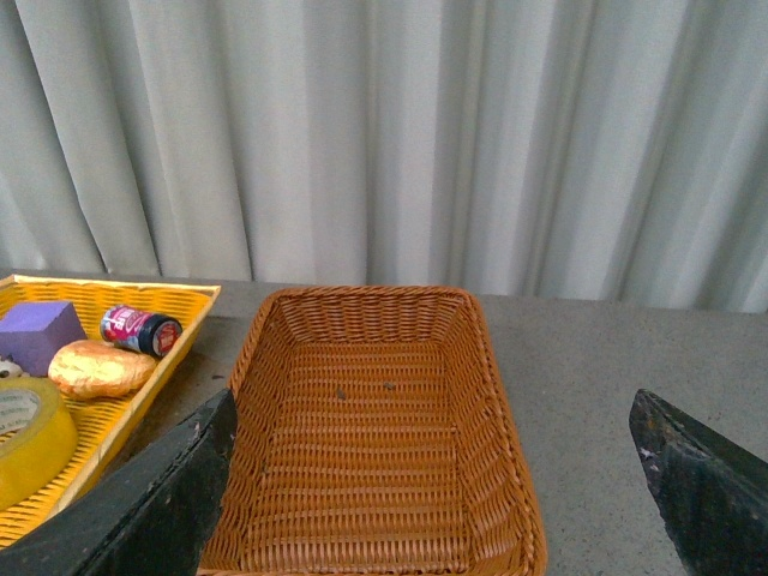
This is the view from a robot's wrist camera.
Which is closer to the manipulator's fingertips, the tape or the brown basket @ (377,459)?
The brown basket.
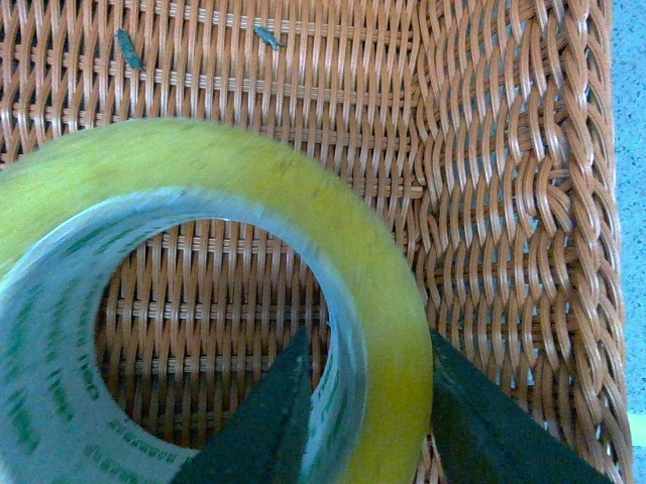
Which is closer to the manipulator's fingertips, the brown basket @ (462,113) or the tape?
The tape.
